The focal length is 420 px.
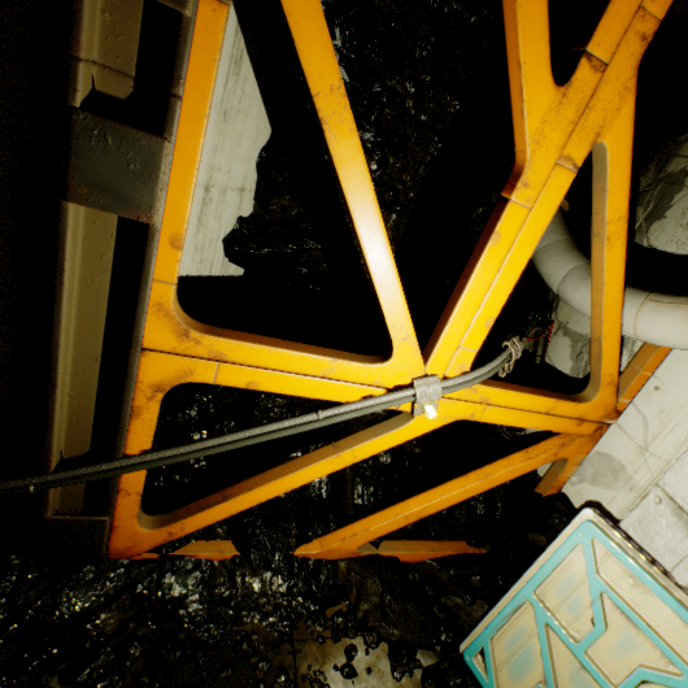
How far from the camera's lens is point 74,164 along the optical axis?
7.11 ft

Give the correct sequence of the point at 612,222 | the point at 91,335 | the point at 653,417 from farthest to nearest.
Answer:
1. the point at 653,417
2. the point at 612,222
3. the point at 91,335

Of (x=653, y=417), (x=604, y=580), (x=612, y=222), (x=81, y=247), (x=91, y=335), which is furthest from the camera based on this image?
(x=653, y=417)

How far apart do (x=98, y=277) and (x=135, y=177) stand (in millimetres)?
757

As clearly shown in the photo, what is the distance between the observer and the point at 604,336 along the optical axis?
3.71 meters

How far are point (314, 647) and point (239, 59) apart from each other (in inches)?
202

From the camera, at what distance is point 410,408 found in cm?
366

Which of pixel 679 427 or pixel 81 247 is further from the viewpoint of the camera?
pixel 679 427

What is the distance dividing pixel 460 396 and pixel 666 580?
82.8 inches

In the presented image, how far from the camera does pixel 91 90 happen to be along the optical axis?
217 cm

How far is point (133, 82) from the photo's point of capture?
2.18 meters

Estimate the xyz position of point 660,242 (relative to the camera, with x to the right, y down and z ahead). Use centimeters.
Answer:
(342, -110, 429)

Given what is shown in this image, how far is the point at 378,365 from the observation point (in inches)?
131

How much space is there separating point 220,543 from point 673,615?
12.8ft

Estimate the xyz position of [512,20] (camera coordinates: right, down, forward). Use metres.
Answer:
(0.97, -1.87, 2.30)

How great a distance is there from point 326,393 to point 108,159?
210 centimetres

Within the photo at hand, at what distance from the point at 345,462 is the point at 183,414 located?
1.98 m

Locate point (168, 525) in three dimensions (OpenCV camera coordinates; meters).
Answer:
(-1.54, 1.59, 3.79)

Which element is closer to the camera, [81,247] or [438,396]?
[81,247]

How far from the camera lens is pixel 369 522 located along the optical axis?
4.53 metres

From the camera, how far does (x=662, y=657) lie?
311 cm

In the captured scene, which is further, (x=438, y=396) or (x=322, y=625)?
(x=322, y=625)

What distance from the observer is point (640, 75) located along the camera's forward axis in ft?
11.9
